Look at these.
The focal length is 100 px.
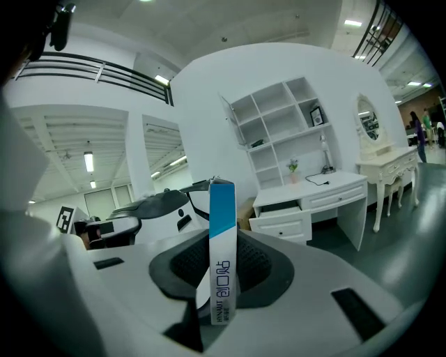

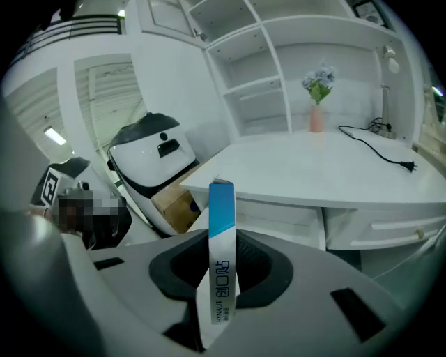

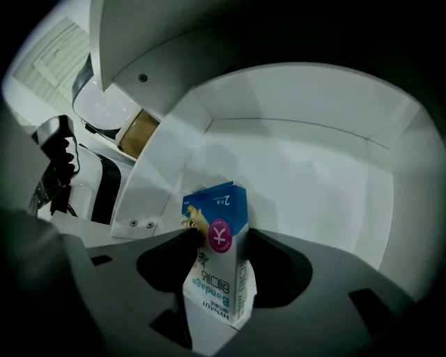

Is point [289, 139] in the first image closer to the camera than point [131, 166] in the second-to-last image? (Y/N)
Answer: N
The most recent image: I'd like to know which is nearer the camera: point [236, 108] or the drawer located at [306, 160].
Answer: the drawer located at [306, 160]
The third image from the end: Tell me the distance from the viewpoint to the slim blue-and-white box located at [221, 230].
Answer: about 0.3 ft
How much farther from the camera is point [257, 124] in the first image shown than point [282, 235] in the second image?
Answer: 3.1 ft
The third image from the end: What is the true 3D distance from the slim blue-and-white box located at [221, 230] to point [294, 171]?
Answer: about 4.1 ft
